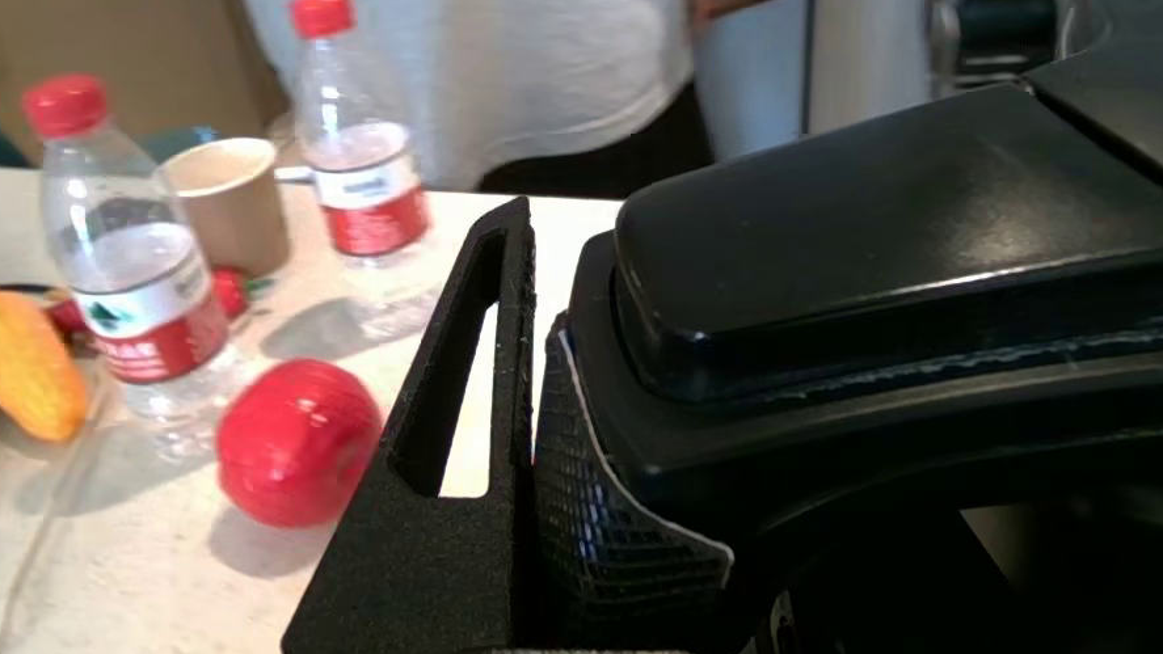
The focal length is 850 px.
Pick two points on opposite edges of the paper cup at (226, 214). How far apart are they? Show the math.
True size ~ 9.3 cm
Edge pixels: (217, 141), (234, 269)
Size in pixels = sqrt((234 - 217)**2 + (269 - 141)**2) = 129 px
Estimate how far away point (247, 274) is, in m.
0.583
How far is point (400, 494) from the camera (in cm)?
8.5
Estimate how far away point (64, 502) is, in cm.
44.9
